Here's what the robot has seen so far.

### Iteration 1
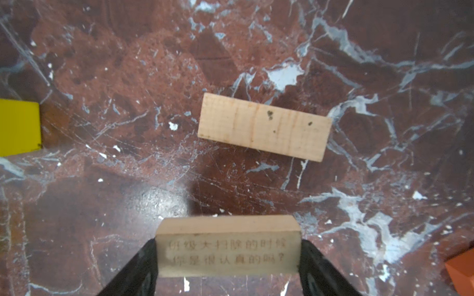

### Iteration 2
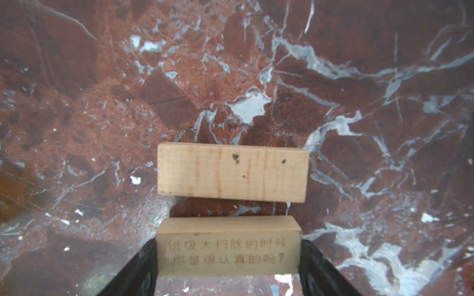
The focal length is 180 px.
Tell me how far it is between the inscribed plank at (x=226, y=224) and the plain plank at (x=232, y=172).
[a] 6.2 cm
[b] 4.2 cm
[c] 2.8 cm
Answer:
c
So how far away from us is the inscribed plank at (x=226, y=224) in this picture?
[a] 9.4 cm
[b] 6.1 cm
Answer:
a
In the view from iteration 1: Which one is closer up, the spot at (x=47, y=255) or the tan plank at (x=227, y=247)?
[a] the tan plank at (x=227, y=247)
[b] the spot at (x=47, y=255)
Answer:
a
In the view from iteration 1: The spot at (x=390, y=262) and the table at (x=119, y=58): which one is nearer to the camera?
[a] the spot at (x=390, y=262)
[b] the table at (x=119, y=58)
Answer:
b
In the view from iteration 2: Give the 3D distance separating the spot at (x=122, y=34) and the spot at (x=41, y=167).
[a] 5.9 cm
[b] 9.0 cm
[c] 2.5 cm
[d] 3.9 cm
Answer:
b
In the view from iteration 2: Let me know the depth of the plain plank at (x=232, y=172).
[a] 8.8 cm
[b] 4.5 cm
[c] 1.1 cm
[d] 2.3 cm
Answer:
a
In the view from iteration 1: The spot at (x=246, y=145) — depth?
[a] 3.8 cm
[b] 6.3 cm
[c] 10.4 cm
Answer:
c
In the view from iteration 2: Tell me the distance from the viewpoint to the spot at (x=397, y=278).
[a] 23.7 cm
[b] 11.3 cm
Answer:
b
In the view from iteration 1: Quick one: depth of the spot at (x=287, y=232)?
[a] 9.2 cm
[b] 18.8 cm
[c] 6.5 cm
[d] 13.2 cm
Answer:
a
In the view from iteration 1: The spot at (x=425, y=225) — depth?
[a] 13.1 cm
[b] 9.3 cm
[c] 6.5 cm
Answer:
a
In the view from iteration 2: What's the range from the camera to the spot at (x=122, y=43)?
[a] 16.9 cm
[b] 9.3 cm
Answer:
b
